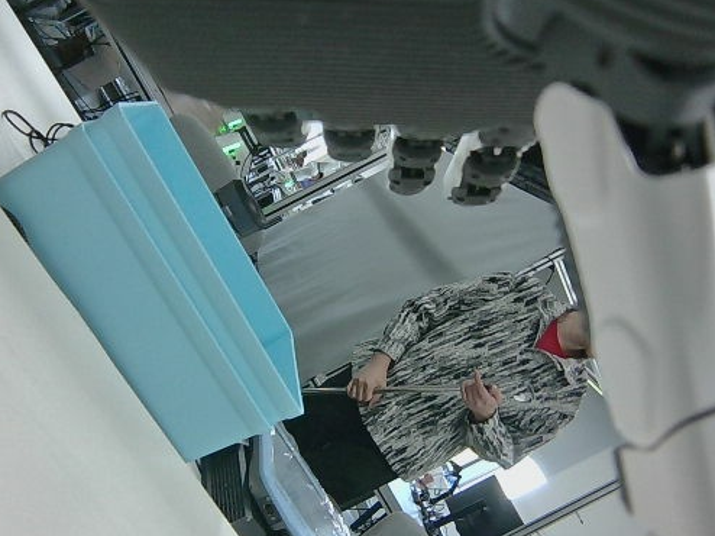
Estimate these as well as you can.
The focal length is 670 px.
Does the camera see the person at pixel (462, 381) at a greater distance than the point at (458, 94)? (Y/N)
Y
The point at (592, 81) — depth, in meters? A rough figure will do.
0.07 m.
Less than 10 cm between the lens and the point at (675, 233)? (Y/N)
Y
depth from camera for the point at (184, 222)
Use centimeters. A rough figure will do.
Roughly 57 cm.
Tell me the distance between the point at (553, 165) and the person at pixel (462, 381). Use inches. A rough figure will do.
About 72 in.
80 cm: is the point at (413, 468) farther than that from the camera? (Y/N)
Y
